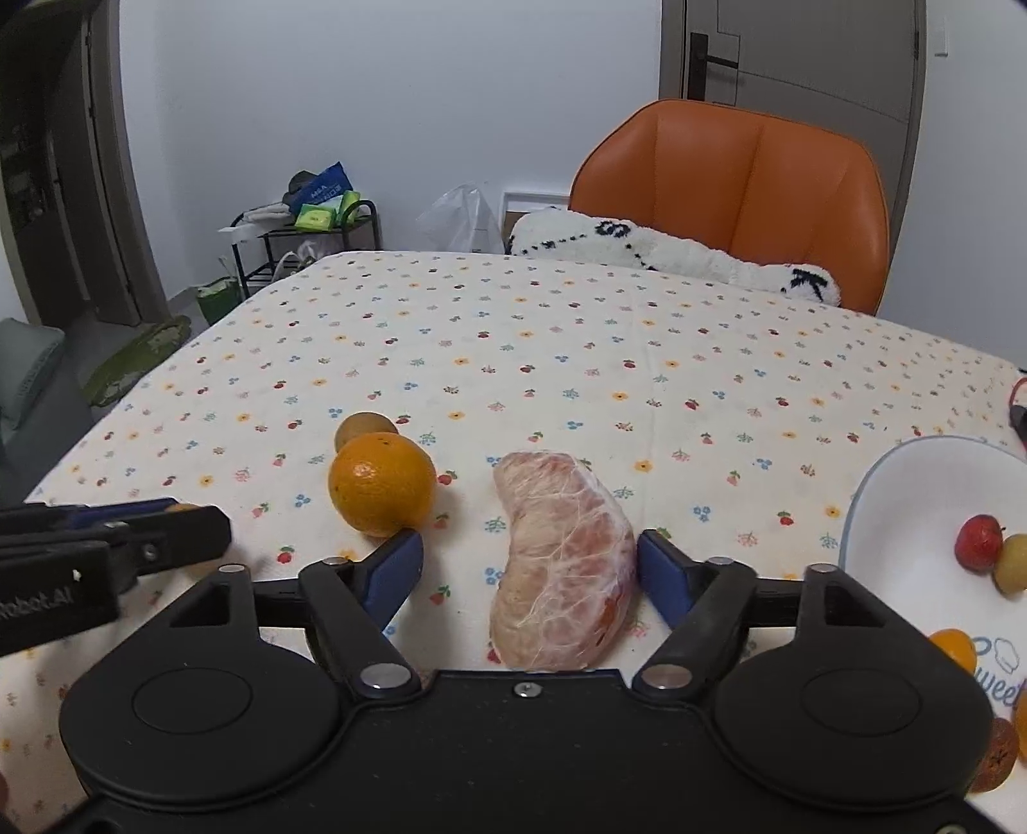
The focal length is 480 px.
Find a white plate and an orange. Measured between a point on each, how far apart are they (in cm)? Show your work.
White plate: pixel (911, 508), depth ≈ 14.2 cm
Orange: pixel (379, 476), depth ≈ 15.2 cm
Offset in the image plane ≈ 20.0 cm
Depth offset = 15.2 − 14.2 = 1.0 cm
Total distance = √(offset in the image plane² + depth offset²) = √(20.0² + 1.0²) = 20.0 cm
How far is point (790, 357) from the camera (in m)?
0.273
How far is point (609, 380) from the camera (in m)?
0.249
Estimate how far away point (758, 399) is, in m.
0.236
